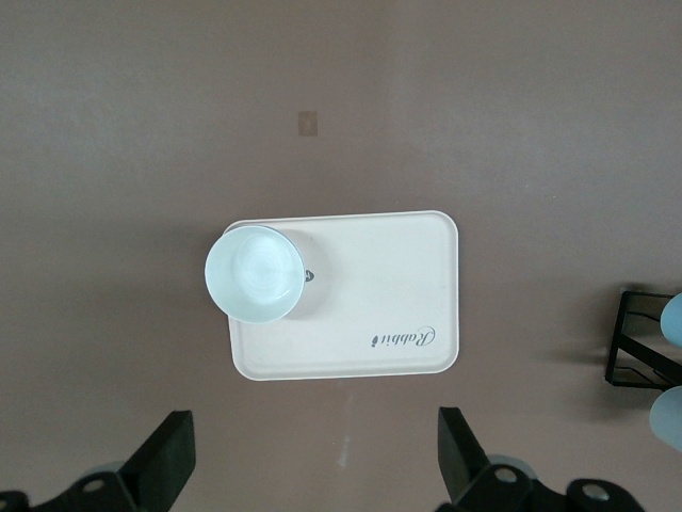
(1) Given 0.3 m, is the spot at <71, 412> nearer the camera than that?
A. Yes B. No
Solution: B
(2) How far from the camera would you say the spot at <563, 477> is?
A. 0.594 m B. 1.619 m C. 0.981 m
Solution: A
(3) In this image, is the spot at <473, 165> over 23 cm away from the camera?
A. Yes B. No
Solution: A
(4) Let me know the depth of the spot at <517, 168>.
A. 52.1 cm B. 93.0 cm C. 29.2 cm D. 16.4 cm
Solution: A
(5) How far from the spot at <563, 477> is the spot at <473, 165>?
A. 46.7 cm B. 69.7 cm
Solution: A
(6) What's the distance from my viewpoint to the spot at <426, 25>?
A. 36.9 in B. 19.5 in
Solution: B
